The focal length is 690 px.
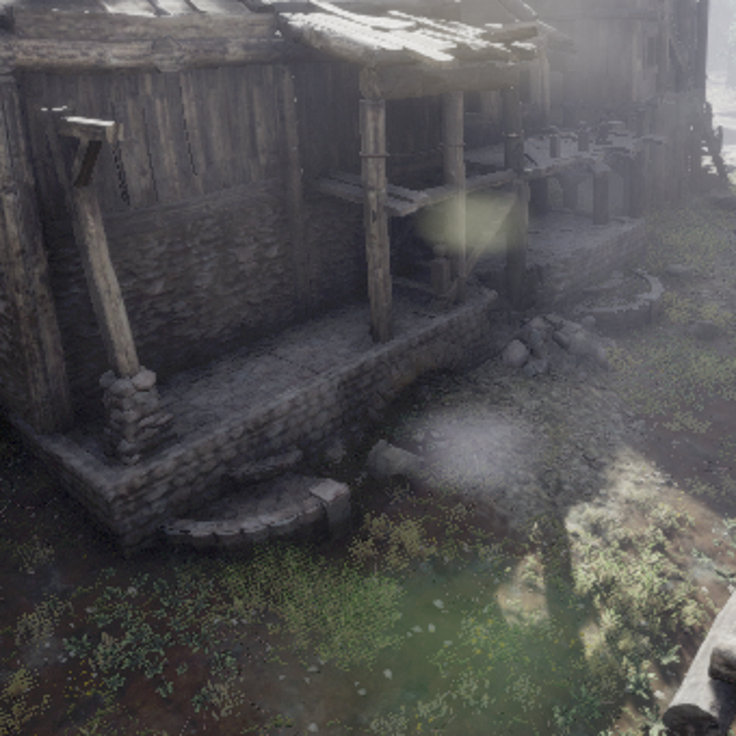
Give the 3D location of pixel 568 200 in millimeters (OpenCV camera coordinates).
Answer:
(6792, -5695, 22269)

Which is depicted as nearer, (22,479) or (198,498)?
(198,498)

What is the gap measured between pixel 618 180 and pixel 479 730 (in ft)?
76.7

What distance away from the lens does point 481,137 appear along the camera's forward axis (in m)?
17.8

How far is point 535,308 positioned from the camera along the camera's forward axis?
16700 millimetres

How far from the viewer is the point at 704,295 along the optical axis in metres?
18.7

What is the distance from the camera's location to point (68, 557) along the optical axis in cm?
1056

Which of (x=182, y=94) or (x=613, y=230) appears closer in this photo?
(x=182, y=94)

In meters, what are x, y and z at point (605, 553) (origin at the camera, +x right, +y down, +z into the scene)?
(3.70, 2.84, 10.49)

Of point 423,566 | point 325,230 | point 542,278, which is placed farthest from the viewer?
point 542,278

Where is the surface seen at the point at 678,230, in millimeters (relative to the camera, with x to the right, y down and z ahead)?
(11133, -4942, 23107)

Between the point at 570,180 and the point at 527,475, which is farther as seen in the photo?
the point at 570,180

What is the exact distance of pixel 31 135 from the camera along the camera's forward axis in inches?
410

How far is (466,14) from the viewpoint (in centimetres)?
1951

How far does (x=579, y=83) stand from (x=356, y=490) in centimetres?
1776

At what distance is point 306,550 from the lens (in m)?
10.1

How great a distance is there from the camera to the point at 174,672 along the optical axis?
911 cm

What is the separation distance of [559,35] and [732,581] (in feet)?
52.1

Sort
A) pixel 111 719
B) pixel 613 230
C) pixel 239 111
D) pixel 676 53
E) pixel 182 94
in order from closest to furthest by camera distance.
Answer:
pixel 111 719, pixel 182 94, pixel 239 111, pixel 613 230, pixel 676 53

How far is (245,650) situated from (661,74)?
22.6 m

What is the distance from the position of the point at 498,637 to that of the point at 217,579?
388cm

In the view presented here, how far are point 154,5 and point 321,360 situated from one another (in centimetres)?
645

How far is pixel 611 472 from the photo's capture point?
12.4 metres
